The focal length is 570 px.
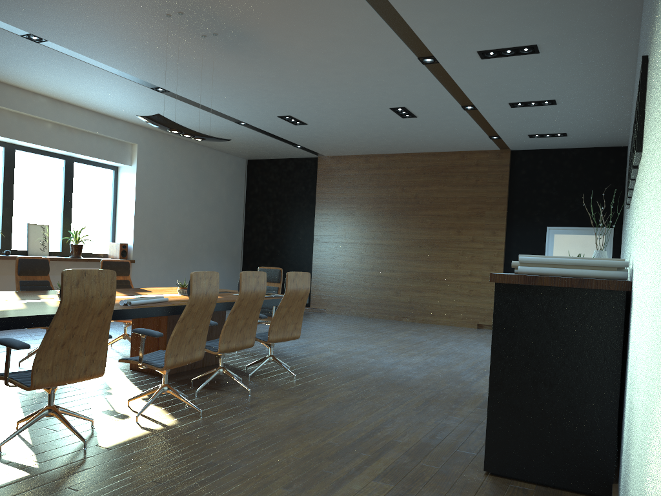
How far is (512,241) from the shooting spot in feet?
38.5

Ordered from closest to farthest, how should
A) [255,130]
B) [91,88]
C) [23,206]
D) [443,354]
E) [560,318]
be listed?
1. [560,318]
2. [443,354]
3. [91,88]
4. [23,206]
5. [255,130]

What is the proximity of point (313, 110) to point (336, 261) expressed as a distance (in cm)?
466

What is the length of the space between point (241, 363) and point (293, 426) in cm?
249

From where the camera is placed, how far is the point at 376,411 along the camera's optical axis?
4.84 meters

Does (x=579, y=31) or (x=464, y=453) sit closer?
(x=464, y=453)

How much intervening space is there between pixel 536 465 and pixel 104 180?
10.2 m

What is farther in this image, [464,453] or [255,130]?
[255,130]

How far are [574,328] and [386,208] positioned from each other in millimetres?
9731

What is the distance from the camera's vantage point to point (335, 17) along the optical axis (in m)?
5.80

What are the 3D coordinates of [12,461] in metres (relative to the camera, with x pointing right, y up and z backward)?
(-1.84, -1.08, -3.30)

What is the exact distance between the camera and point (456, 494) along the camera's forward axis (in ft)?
10.4

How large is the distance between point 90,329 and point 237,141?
924cm

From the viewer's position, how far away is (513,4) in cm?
529

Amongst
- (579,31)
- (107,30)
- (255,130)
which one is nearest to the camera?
(579,31)

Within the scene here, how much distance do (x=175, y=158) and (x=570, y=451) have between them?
10.8m

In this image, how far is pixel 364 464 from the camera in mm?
3571

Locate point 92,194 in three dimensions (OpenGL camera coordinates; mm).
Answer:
(-4601, 1541, -11060)

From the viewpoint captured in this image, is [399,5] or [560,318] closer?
[560,318]

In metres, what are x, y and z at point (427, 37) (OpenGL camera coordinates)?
(1.05, 2.55, -6.18)

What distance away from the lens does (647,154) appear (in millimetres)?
2324

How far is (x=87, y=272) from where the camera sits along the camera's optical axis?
3.53 metres

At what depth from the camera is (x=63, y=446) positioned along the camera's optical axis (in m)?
3.59
